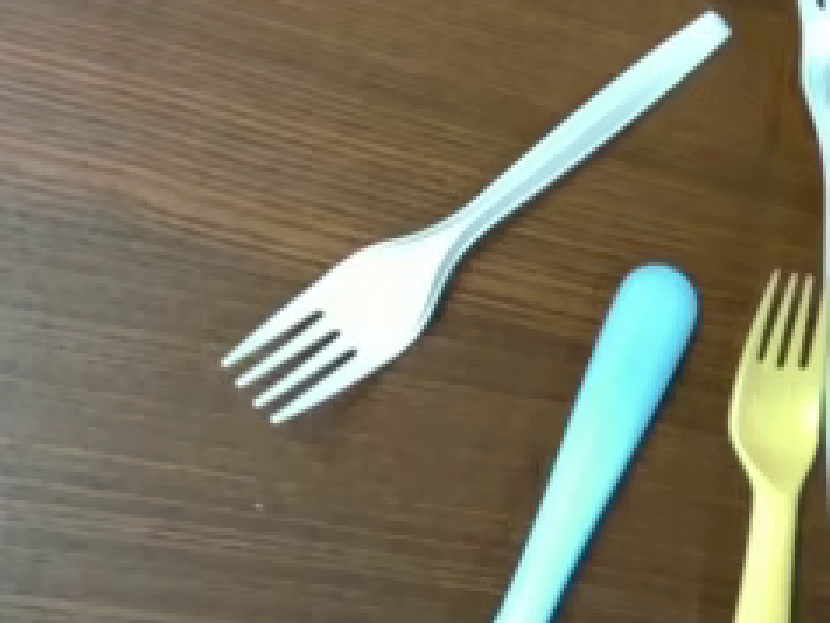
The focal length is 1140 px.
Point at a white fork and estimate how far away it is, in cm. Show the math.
Position in the image: (351, 320)
Edges: (257, 396), (726, 30)
Span in the image = √((726 - 257)² + (396 - 30)²) = 595 px
Physical span ≈ 16.1 cm
Distance from the camera = focal length × physical span / span in the image = 1140 × 16.1 / 595 = 30.8 cm
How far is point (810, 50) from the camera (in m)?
0.304
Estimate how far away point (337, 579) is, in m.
0.278
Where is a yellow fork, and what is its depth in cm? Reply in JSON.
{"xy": [782, 365], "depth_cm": 30.4}
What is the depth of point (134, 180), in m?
0.277
